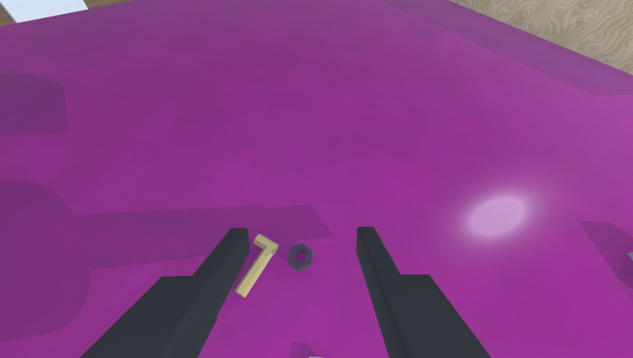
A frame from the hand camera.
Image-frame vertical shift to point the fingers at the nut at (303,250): down
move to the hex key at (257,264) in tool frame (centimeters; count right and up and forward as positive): [-3.1, -1.6, -0.6]
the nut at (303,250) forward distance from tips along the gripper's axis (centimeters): 0.8
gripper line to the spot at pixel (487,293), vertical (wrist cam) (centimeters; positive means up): -4.8
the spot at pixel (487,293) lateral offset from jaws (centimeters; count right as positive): 14.1
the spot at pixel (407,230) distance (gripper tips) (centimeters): 9.5
